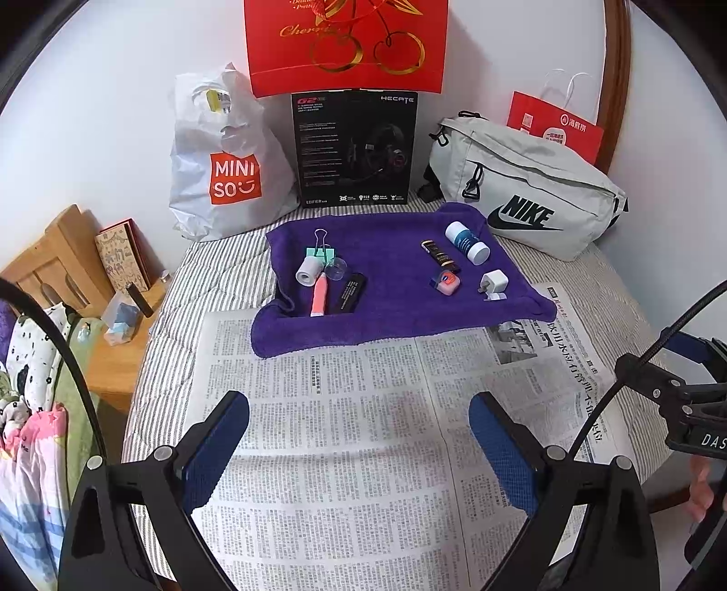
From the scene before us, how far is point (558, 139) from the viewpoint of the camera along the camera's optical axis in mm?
387

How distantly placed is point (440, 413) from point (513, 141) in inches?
17.91

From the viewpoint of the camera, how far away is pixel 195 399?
269 millimetres

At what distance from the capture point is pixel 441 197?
547 millimetres

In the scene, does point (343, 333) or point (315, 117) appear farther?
point (315, 117)

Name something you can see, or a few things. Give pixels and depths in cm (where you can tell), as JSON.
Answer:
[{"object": "purple towel", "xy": [390, 314], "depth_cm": 30.4}, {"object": "white tape roll", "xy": [307, 272], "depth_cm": 35.5}, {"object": "grey Nike bag", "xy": [526, 191], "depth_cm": 38.2}, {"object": "pink pen", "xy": [318, 297], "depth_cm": 34.6}, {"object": "red gift bag", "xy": [345, 46]}, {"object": "Miniso bag", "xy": [227, 173], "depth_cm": 35.6}]

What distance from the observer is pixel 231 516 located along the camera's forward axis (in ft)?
0.628

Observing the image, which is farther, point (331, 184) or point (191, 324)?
point (331, 184)

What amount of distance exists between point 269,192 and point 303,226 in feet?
0.290

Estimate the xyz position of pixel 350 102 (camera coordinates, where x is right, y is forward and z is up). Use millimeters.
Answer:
(-15, 356, 345)

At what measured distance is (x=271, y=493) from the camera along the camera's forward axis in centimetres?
21.0

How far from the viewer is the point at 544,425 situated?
24.3 cm

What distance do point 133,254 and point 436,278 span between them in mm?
754

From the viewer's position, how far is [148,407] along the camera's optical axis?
0.260m

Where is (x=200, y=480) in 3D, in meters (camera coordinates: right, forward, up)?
(-0.048, 0.063, -0.049)

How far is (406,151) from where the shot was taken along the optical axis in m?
0.436

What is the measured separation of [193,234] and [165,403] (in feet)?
1.043

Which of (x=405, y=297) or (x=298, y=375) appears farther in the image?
(x=405, y=297)
